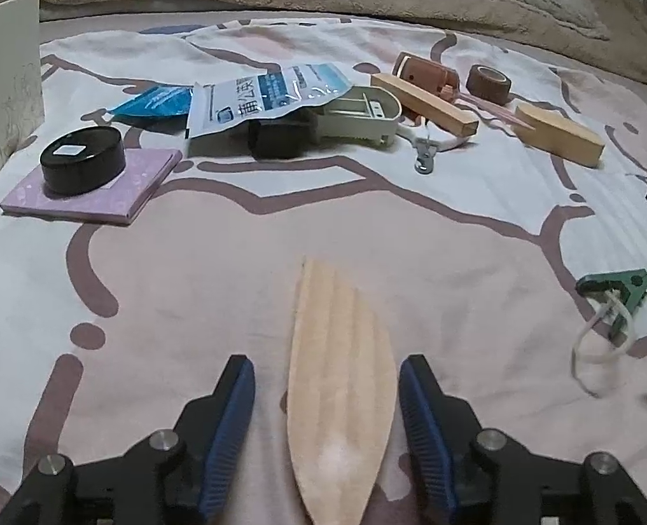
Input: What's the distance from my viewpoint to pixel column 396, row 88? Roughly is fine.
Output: 27 centimeters
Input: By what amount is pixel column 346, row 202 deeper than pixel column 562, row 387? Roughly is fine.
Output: 7 centimeters
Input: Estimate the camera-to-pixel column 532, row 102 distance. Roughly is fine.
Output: 33 centimeters
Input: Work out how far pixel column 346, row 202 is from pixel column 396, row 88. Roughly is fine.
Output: 14 centimeters
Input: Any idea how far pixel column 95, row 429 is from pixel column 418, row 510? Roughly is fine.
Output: 10 centimeters
